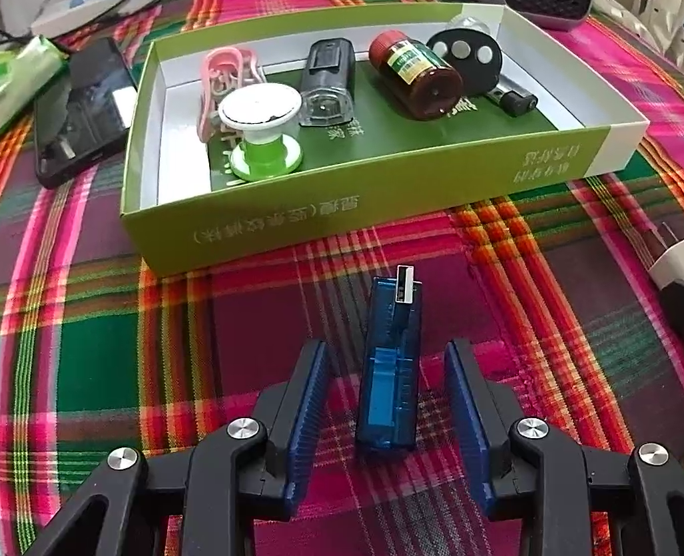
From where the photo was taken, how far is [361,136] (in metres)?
0.189

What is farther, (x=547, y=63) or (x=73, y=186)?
(x=547, y=63)

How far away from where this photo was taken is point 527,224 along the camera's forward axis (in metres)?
0.161

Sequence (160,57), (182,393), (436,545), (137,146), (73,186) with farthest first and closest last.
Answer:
(160,57)
(73,186)
(137,146)
(182,393)
(436,545)

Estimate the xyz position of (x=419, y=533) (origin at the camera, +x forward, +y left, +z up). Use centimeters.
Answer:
(10.1, -2.0, -7.4)

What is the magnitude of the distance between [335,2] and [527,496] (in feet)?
1.224

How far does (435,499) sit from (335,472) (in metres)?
0.030

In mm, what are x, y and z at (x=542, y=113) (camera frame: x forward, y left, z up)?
(207, -117, 96)

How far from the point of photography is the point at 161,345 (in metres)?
0.133

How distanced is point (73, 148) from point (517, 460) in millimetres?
238

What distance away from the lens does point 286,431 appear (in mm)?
82

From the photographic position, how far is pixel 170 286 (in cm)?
14.6

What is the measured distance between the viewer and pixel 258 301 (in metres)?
0.143

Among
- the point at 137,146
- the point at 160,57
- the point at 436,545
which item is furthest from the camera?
the point at 160,57

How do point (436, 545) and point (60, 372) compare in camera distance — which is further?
point (60, 372)

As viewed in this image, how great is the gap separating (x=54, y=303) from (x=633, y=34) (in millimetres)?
580

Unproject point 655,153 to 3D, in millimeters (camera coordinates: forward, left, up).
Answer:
(195, -197, 76)

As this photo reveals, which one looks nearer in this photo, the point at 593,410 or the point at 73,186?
the point at 593,410

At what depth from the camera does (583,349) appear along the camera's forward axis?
5.13 inches

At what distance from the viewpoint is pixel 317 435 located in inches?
3.96

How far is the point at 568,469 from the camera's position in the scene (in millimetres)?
63

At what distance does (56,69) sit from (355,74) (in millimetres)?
227

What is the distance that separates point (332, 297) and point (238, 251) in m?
0.038
